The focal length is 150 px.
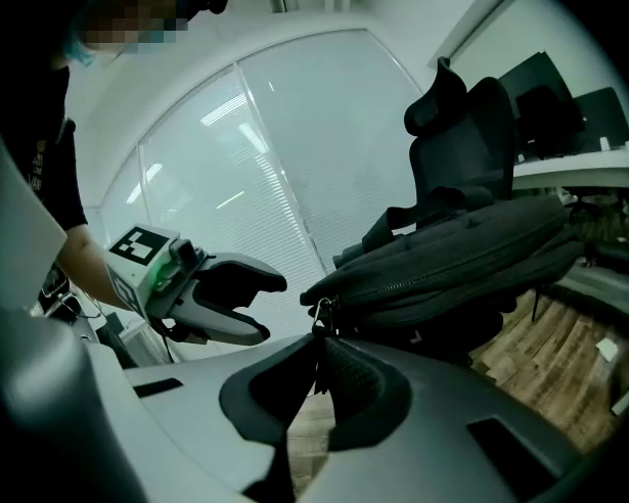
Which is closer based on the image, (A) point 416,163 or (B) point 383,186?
(A) point 416,163

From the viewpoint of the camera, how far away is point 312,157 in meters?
0.879

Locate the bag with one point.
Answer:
[451, 265]

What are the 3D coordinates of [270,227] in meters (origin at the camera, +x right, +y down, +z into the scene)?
(-0.278, -0.153, 0.961)

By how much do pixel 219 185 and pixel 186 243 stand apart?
102.6 cm

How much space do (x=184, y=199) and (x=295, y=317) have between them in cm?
121.7

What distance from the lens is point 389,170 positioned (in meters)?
0.862

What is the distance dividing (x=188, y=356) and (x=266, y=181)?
6.014 ft

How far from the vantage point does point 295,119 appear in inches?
33.02

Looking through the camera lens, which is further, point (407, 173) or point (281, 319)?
point (281, 319)

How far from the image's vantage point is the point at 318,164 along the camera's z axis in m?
0.883

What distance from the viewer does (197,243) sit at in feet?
3.307

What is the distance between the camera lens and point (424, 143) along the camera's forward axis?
1.577 feet

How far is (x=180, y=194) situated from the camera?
0.958m

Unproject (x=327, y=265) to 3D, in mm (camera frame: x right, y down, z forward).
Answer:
(85, 88, 980)

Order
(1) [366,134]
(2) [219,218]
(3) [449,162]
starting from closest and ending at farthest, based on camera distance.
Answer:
1. (3) [449,162]
2. (1) [366,134]
3. (2) [219,218]

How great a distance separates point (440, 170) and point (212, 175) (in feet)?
4.223

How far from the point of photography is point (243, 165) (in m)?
0.904
